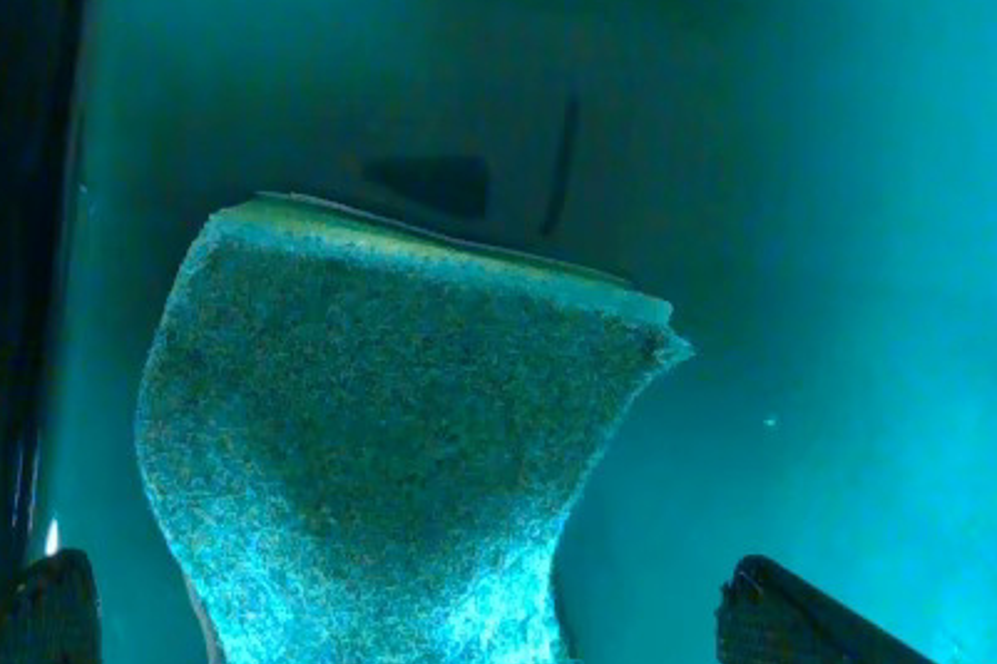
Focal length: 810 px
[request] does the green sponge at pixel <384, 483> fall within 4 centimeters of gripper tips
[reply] Yes.
